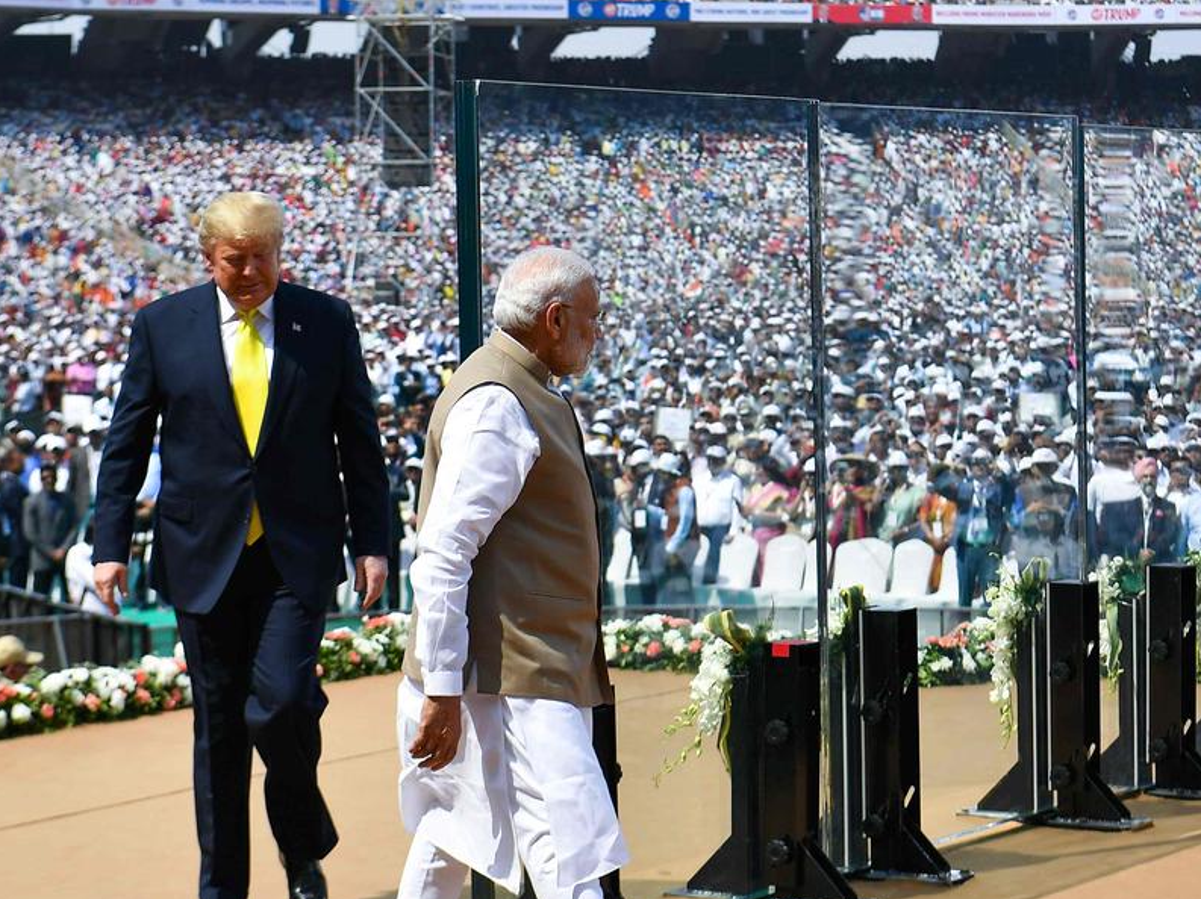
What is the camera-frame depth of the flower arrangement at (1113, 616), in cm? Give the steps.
Edge pixels: (1115, 556), (1115, 678)
Real span across the line of sight ≈ 36.4 cm
Apparent span = 678 - 556 = 122 px
Focal length ≈ 2230 px
Depth = focal length · real span / apparent span = 2230 · 36.4 / 122 = 665.3 cm
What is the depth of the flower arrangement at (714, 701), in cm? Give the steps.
Edge pixels: (726, 608), (667, 773)
Real span across the line of sight ≈ 39.8 cm
Apparent span = √((726 - 667)² + (773 - 608)²) = 175 px
Depth = focal length · real span / apparent span = 2230 · 39.8 / 175 = 507.2 cm
